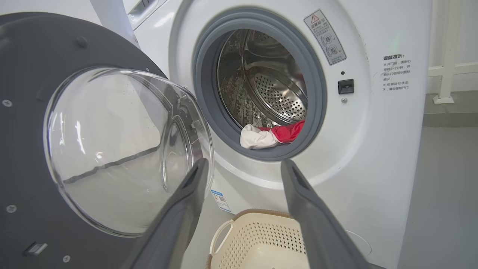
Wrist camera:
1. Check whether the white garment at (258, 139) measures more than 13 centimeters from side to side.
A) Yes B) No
B) No
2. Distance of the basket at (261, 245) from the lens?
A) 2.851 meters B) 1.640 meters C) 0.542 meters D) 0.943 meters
C) 0.542 meters
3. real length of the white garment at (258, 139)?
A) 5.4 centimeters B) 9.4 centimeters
B) 9.4 centimeters
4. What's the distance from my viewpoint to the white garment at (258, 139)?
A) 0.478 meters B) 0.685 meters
A) 0.478 meters
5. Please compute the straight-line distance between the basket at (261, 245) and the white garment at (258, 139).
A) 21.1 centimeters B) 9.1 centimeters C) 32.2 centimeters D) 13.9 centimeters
C) 32.2 centimeters
